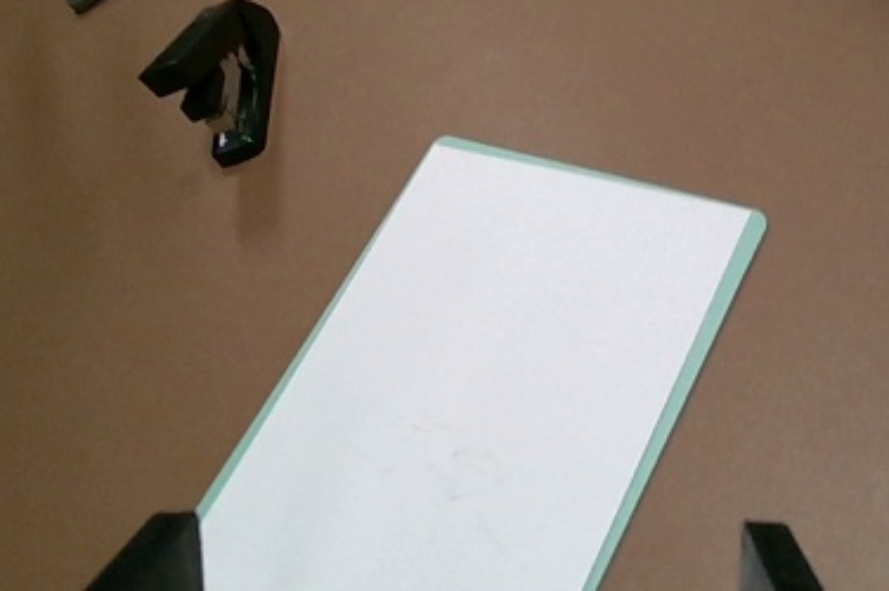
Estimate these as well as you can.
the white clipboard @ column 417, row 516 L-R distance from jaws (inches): 1.8 to the left
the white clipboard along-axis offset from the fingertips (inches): 10.1
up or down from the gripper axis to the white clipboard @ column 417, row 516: down
